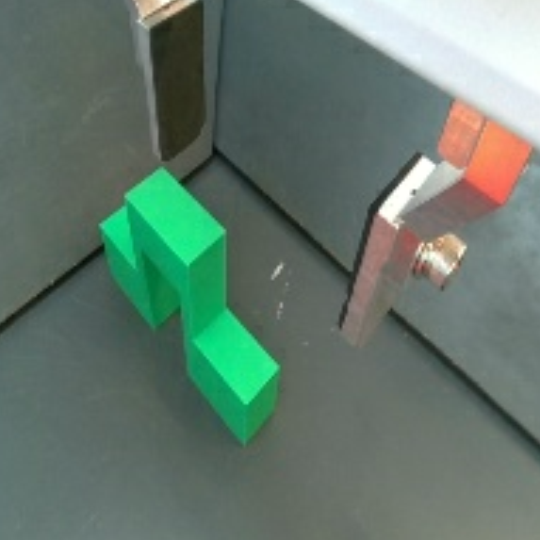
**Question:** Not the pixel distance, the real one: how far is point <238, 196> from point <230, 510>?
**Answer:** 22.4 centimeters.

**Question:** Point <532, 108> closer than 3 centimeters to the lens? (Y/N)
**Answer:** N.

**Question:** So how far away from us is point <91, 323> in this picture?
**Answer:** 33.9 centimeters.

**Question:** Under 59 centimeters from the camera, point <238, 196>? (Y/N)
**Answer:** Y.

